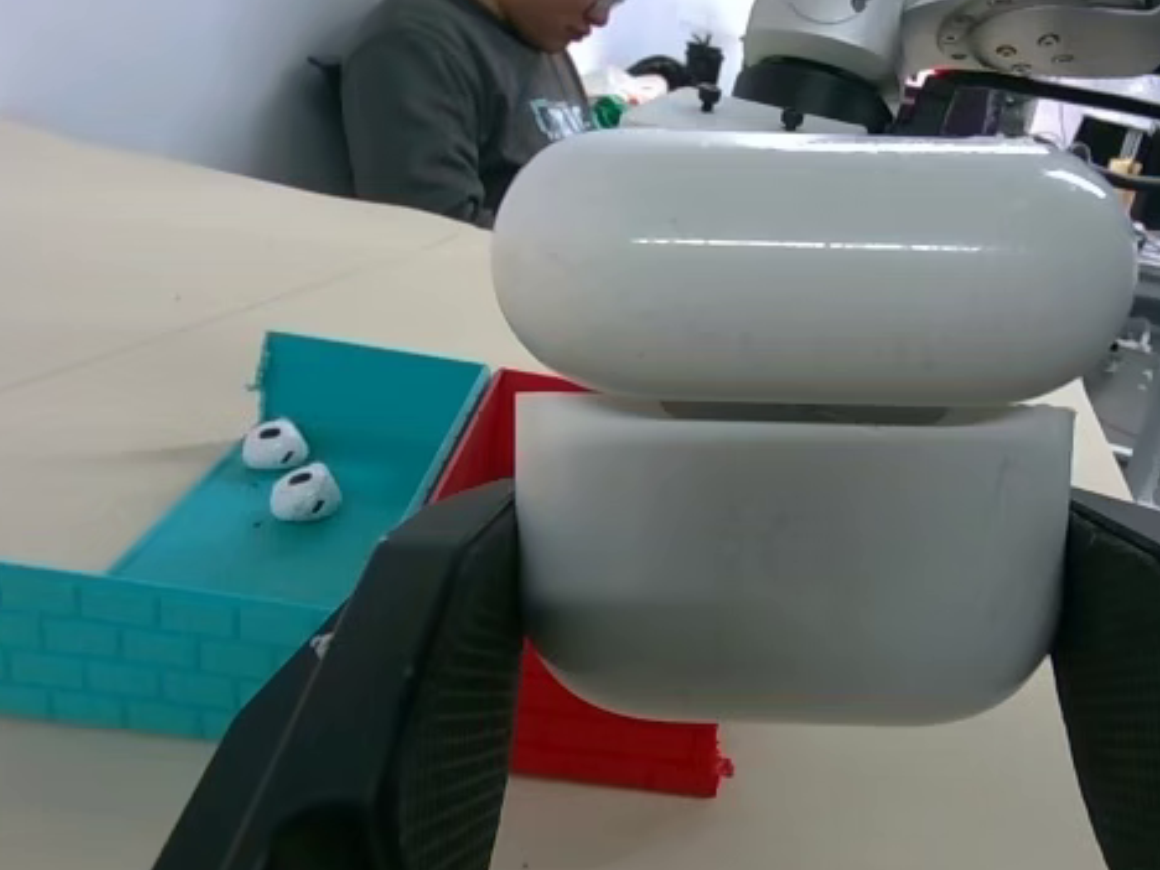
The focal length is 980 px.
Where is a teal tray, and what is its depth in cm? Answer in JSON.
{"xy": [162, 643], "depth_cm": 20.0}
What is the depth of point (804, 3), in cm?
28.9
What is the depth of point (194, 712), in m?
0.210
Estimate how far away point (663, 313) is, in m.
0.077
